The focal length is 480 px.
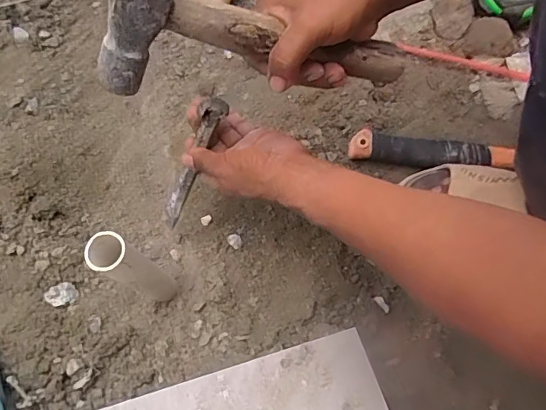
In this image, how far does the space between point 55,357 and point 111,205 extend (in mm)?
192

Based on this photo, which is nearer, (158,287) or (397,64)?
(397,64)

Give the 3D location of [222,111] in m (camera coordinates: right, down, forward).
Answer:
(-0.049, -0.090, 0.453)

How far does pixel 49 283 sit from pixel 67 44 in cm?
38.1

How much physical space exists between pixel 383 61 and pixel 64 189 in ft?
1.339

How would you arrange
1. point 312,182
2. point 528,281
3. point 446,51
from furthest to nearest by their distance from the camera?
point 446,51 → point 312,182 → point 528,281

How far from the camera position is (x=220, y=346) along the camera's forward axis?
50.5cm

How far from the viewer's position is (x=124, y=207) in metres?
0.594

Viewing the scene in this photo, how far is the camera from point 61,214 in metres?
0.561

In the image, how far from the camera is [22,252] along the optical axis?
52.4 cm

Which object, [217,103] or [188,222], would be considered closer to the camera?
[217,103]

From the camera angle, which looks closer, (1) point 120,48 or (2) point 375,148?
(1) point 120,48

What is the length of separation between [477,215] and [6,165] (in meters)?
0.517

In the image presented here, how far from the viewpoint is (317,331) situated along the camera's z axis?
19.63 inches

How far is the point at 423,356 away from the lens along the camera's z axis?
0.522m

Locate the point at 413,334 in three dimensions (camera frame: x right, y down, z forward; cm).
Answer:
(15.0, 13.9, 53.5)

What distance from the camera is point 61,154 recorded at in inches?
23.37

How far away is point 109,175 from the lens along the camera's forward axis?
0.609m

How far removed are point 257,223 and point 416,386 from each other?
0.788ft

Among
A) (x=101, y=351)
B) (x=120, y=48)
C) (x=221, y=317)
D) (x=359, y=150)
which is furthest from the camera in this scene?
(x=359, y=150)

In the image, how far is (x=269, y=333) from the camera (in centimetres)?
49.2

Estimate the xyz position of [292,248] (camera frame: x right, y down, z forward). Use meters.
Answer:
(0.021, 0.049, 0.546)

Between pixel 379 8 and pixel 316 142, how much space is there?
0.808 ft
